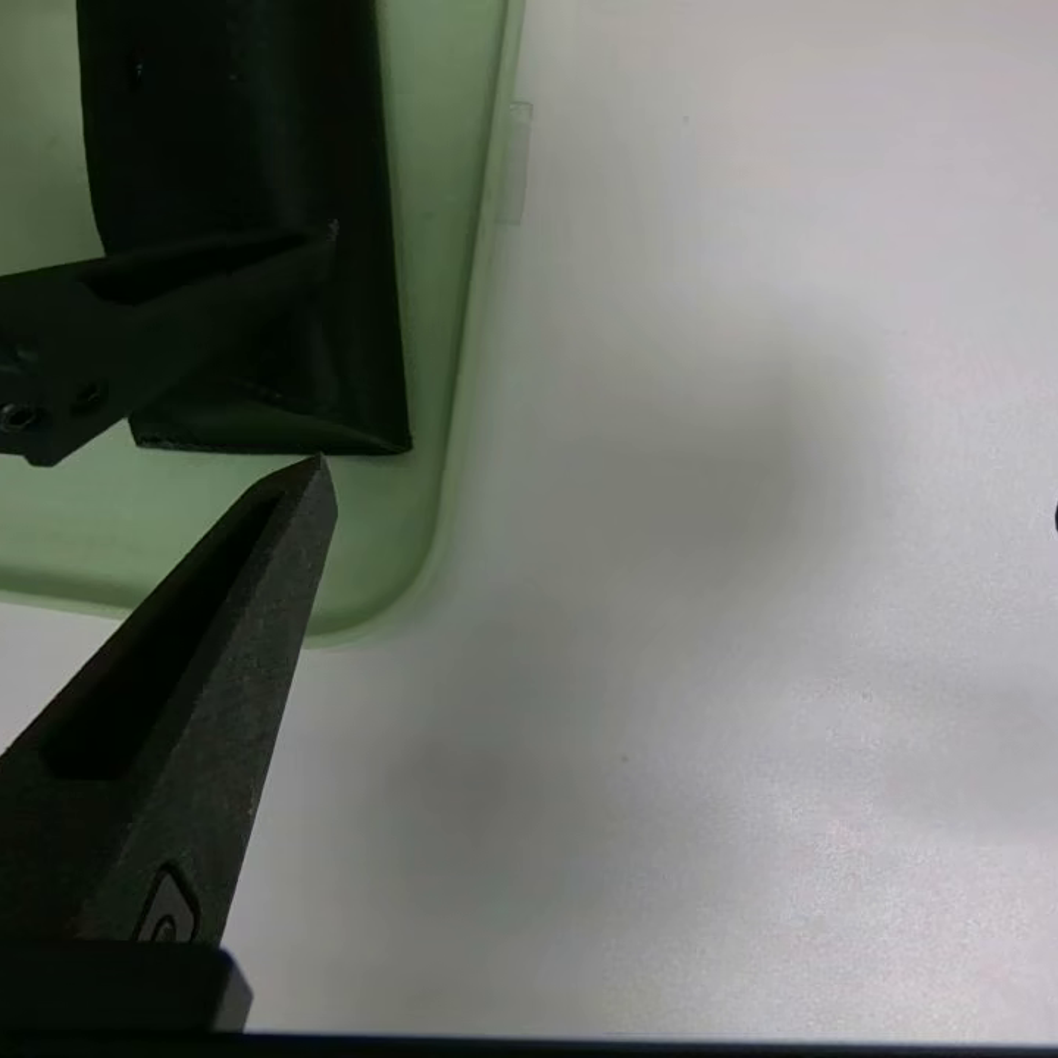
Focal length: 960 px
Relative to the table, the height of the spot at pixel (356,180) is 0.03 m.
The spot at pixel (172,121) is 0.04 m above the table.
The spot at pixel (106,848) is 0.17 m above the table.
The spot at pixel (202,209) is 0.04 m above the table.
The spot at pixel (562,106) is 0.00 m above the table.
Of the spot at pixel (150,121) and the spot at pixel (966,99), the spot at pixel (966,99) is lower.
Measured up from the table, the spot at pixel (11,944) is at 0.18 m.
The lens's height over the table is 0.23 m.
